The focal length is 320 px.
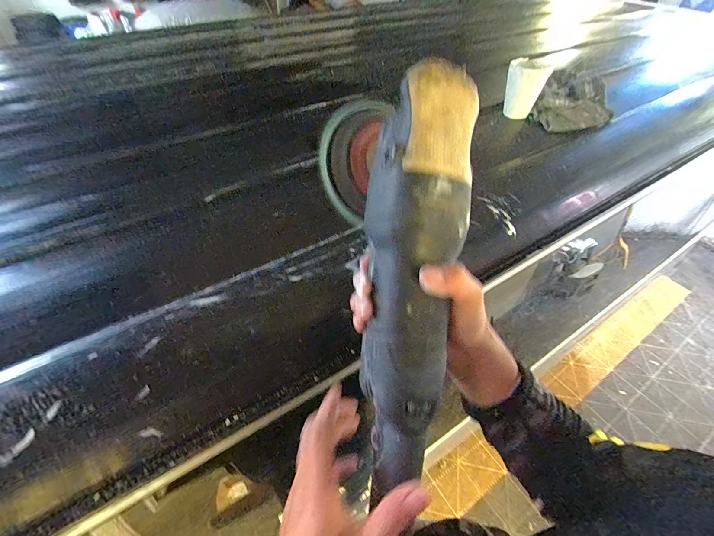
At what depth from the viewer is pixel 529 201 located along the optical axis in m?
0.965

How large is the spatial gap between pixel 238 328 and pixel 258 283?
5.7cm

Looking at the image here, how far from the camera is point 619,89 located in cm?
98.9

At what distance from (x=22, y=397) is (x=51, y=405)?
27 mm

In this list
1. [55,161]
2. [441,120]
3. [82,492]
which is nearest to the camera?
[441,120]

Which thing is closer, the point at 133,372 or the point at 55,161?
the point at 133,372

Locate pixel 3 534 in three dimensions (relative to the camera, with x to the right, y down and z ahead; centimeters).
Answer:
(-29.8, 22.5, 26.9)

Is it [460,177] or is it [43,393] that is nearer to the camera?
[460,177]

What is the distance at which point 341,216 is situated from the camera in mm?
341

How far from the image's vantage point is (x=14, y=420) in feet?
0.917

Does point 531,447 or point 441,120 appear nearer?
point 441,120

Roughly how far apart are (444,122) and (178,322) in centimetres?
32.5

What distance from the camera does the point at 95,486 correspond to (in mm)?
292

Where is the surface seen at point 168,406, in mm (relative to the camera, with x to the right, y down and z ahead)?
(-186, 137, 314)

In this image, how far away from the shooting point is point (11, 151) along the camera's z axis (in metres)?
1.847

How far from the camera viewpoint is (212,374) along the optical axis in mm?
340

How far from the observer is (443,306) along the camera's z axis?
0.853 ft

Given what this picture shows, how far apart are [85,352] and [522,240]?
1.220 m

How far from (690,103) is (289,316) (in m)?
1.153

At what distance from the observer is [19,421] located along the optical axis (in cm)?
28.0

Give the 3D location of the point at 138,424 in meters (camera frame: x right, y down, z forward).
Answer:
(-0.205, 0.147, 0.299)

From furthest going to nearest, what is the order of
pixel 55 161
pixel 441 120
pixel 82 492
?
pixel 55 161, pixel 82 492, pixel 441 120

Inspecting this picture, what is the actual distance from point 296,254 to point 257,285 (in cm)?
6.4
